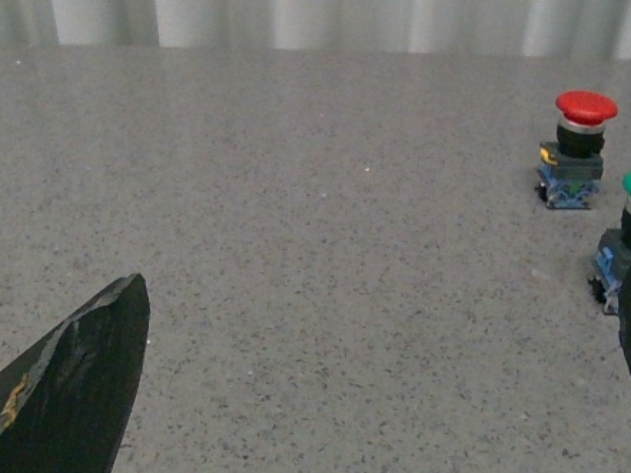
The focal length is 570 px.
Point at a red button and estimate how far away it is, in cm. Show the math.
Position in the image: (584, 108)
Opposite edges: (558, 108), (617, 108)
Size in the image = 617 - 558 = 59 px
Physical size: about 3.7 cm
Distance from the camera = focal length * physical size / size in the image = 570 * 3.7 / 59 = 35.7 cm
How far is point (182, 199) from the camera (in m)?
0.403
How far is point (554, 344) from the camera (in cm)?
29.1
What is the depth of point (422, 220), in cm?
38.6
